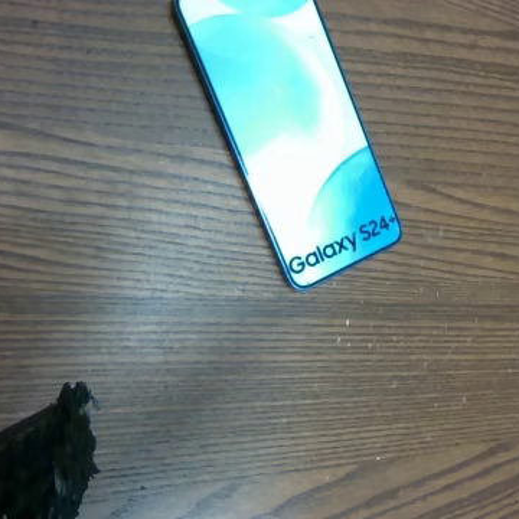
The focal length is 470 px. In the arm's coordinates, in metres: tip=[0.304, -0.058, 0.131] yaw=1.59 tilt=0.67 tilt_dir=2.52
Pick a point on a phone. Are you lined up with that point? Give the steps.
Phone: pixel (264, 55)
Spot straight below the gripper: (188, 347)
Gap right in the picture: about 0.032 m
Gap up in the picture: about 0.146 m
Picture right, in the arm's axes = (cos(yaw), sin(yaw)) = (cos(1.59), sin(1.59)) = (-0.019, 1.000)
Picture up, in the arm's axes = (-sin(yaw), cos(yaw)) = (-1.000, -0.019)
Move = gap right * picture right + gap up * picture up = 0.032 * (-0.019, 1.000) + 0.146 * (-1.000, -0.019) = (-0.147, 0.029) m
Goal = tip + move = (0.304, -0.058) + (-0.147, 0.029) = (0.157, -0.029) m
Distance to move = sqrt((-0.147)^2 + 0.029^2) = 0.150 m
Lined up (within 0.02 m)? 0.150 >= 0.02, so no
